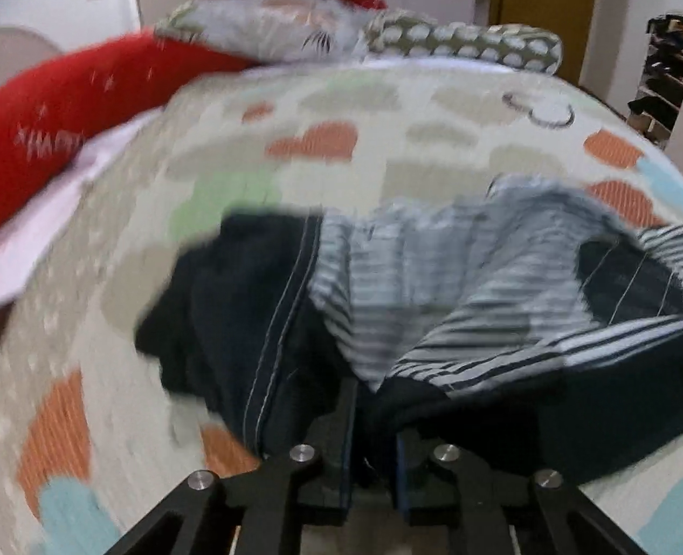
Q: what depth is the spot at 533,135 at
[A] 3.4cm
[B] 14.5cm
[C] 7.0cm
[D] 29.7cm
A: D
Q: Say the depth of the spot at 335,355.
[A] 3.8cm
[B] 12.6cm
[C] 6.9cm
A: B
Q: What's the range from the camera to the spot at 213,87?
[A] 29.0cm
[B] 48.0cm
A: B
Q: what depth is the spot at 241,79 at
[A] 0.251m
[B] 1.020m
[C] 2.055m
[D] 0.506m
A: D
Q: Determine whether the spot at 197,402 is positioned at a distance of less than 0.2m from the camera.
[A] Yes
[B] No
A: A
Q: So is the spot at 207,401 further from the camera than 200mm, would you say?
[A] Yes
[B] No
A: B
